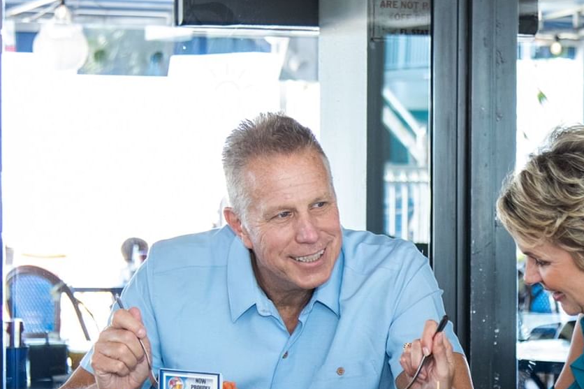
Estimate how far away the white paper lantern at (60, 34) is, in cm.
308.6
